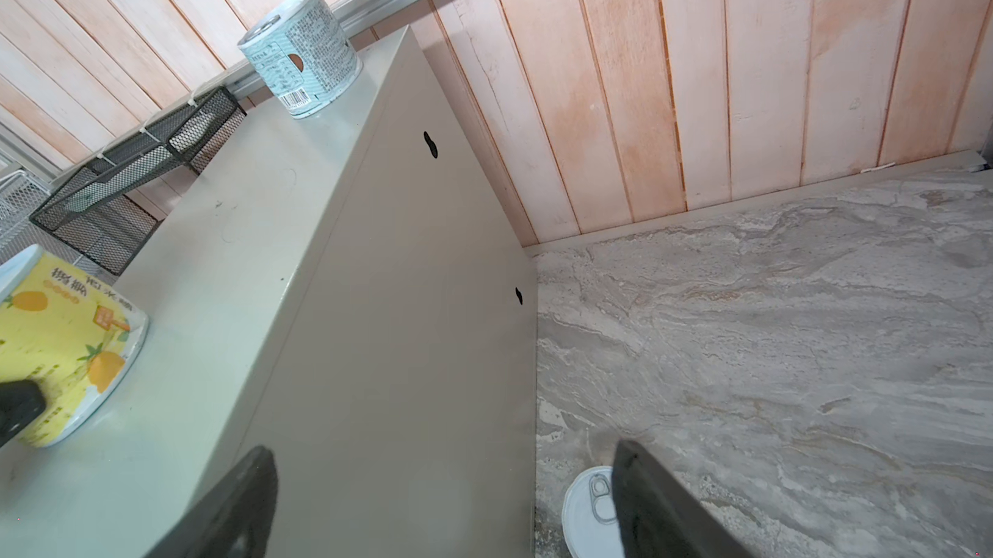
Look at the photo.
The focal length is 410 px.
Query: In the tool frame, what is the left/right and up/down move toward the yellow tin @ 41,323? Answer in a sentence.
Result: Move the gripper 7.2 inches to the left and 1.3 inches down.
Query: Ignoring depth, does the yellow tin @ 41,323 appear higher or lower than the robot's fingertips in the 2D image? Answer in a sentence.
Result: The yellow tin @ 41,323 is higher in the 2D image.
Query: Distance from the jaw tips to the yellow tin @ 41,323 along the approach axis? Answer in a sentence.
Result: The along-axis distance from the fingertips to the yellow tin @ 41,323 works out to 3.6 inches.
